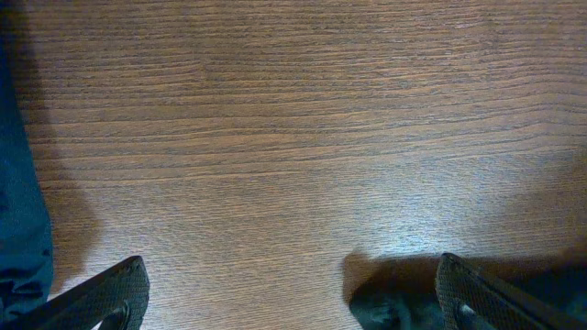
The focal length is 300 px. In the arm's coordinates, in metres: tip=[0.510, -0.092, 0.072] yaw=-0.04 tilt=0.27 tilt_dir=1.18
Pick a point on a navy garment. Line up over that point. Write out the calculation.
Navy garment: at (25, 224)
Where the gripper would land: (280, 195)
Gap right in the image ≈ -0.128 m
Gap up in the image ≈ -0.007 m
Image right, in the arm's axes = (cos(yaw), sin(yaw)) = (cos(-0.04), sin(-0.04)) = (0.999, -0.040)
Image up, in the arm's axes = (-sin(yaw), cos(yaw)) = (0.040, 0.999)
Move = gap right * image right + gap up * image up = -0.128 * (0.999, -0.040) + (-0.007) * (0.040, 0.999) = (-0.128, -0.002) m
Goal = tip + move = (0.510, -0.092) + (-0.128, -0.002) = (0.382, -0.094) m
Length of the move = sqrt((-0.128)^2 + (-0.002)^2) = 0.128 m
Lined up before the move (within 0.02 m)? 0.128 >= 0.02, so no
